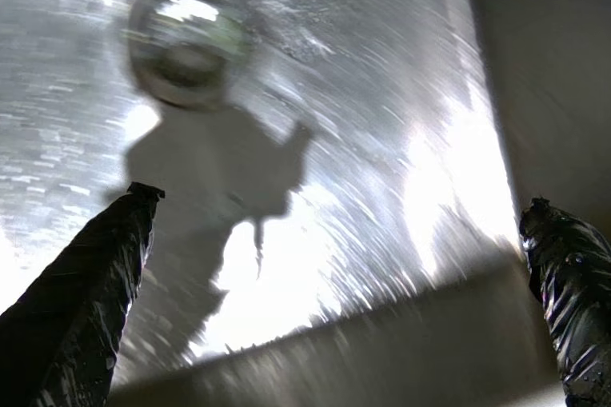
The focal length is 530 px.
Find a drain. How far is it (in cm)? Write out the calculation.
Location: (190, 17)
Edges: (129, 30), (252, 42)
Apparent size = sqrt((252 - 129)^2 + (42 - 30)^2) = 124 px
Actual size: about 10.2 cm
Depth = focal length * actual size / apparent size = 530 * 10.2 / 124 = 43.6 cm
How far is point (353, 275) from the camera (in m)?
0.488
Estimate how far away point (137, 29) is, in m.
0.434
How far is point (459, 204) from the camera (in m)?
0.486
